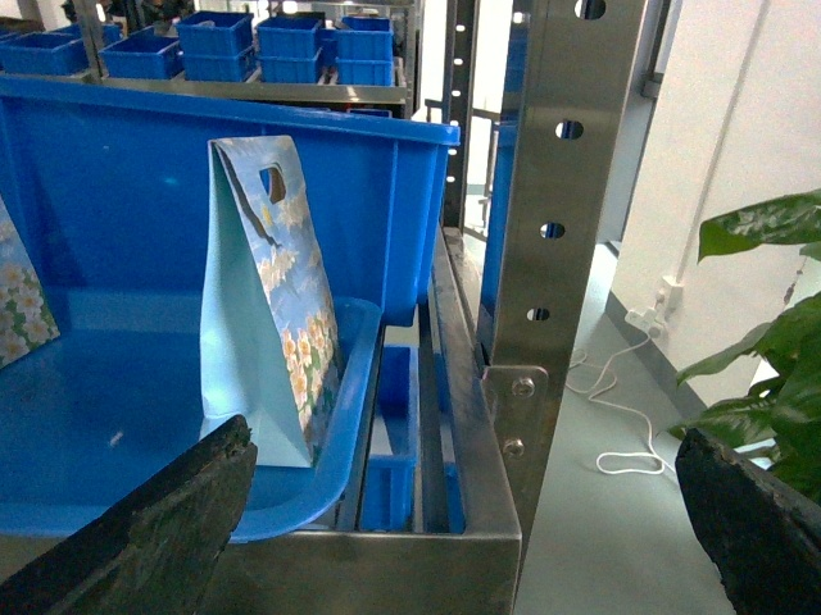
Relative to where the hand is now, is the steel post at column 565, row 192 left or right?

Right.

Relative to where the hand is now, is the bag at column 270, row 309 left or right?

Left.

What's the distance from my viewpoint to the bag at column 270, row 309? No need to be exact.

23 centimeters.

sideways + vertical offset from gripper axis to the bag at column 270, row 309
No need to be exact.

8 centimeters left, then 4 centimeters down.

